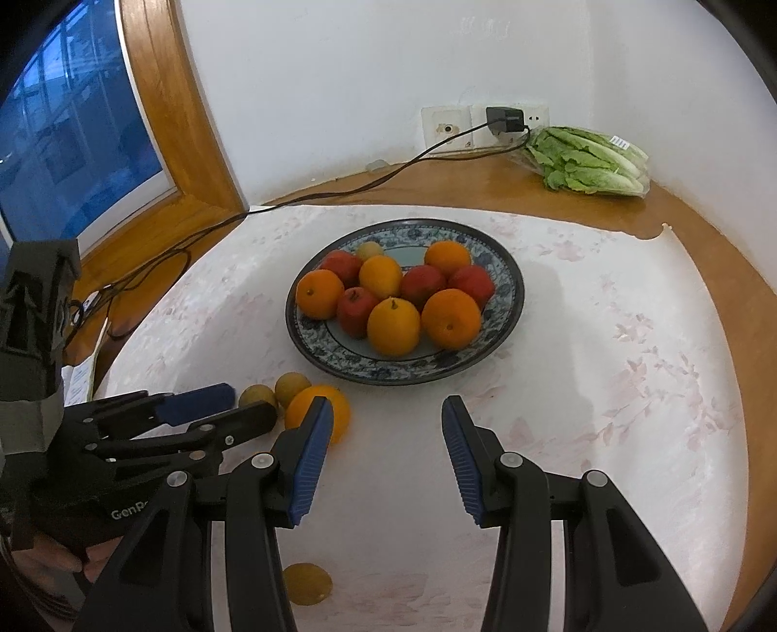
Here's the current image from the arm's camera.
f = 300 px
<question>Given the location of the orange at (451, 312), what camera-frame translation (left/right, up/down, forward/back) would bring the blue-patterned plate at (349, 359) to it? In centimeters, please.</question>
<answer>6.0 cm to the right, then 2.8 cm up, then 2.4 cm back</answer>
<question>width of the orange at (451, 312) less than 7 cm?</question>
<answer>Yes</answer>
